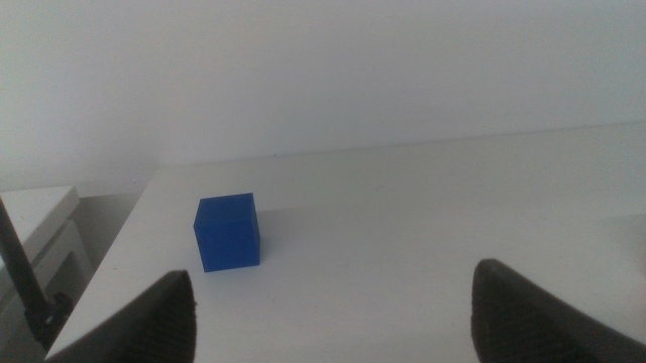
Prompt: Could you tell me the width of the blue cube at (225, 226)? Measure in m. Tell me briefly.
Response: Something like 0.054 metres.

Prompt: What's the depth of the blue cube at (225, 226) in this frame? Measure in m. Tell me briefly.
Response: 0.399 metres from the camera.

